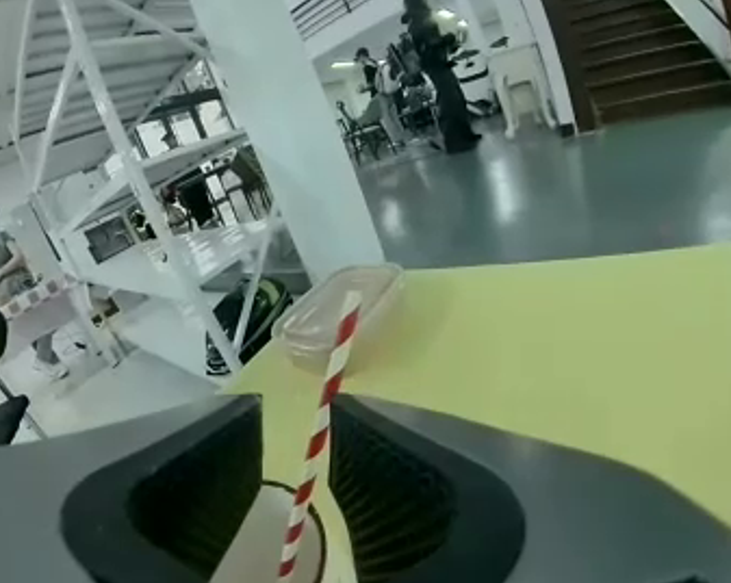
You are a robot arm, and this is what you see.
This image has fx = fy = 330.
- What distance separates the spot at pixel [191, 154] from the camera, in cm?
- 100.0 centimetres
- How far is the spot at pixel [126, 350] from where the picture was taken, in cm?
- 216.9 centimetres
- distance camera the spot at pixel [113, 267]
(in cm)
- 182.4 centimetres
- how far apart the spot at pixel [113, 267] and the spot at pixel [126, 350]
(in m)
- 0.740 metres
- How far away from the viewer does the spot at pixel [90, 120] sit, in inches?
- 43.5 inches
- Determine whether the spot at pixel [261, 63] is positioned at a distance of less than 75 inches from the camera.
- yes
